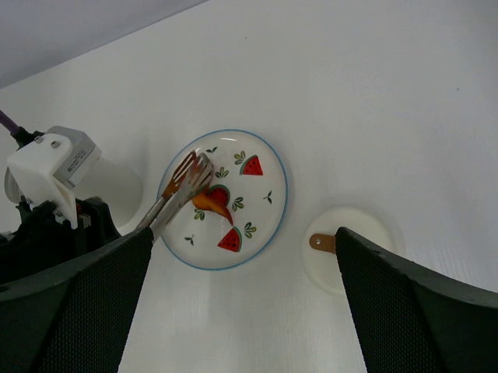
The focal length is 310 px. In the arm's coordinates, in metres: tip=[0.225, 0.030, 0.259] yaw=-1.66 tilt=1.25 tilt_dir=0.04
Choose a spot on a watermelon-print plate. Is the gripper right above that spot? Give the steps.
Watermelon-print plate: pixel (250, 180)
Going straight down, the gripper lands at: (316, 270)
Gap right in the picture ≈ -0.085 m
Gap up in the picture ≈ 0.126 m
Picture right, in the arm's axes = (cos(yaw), sin(yaw)) = (cos(-1.66), sin(-1.66)) = (-0.089, -0.996)
Picture up, in the arm's axes = (-sin(yaw), cos(yaw)) = (0.996, -0.089)
Move = gap right × picture right + gap up × picture up = -0.085 × (-0.089, -0.996) + 0.126 × (0.996, -0.089) = (0.133, 0.073) m
Target = tip + move = (0.225, 0.030) + (0.133, 0.073) = (0.358, 0.103) m
Distance to move = √(0.133² + 0.073²) = 0.152 m
Lined up (within 0.02 m)? 0.152 ≥ 0.02, so no
